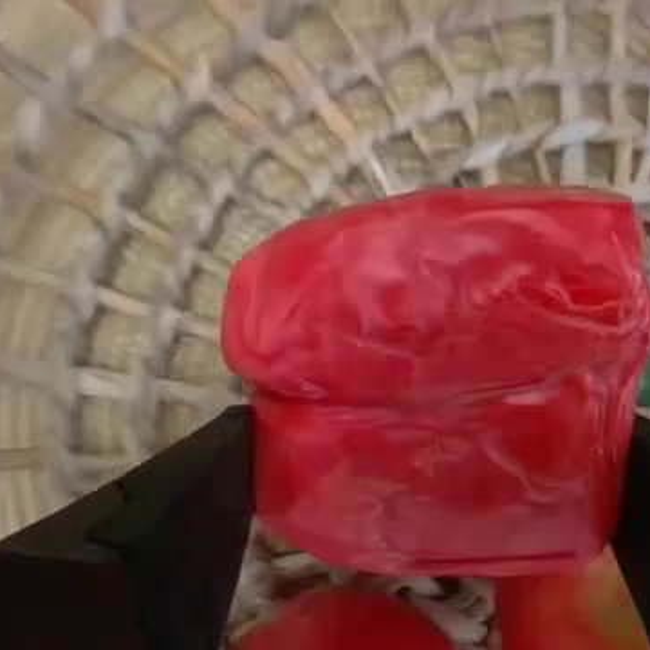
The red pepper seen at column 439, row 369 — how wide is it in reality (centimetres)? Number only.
6
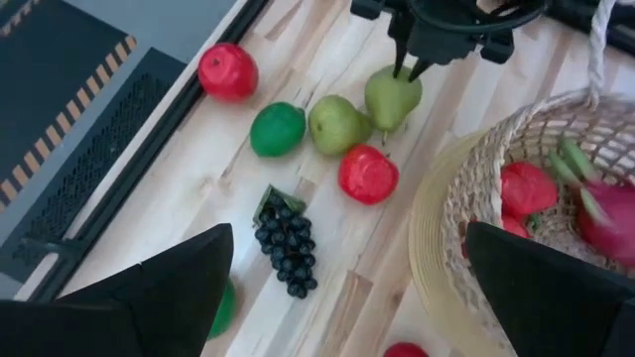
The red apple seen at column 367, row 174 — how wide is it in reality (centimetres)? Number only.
8
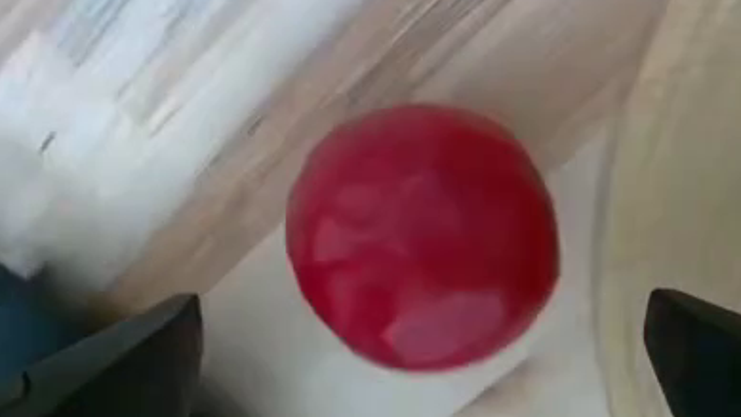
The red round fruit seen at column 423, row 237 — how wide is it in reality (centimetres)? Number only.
7
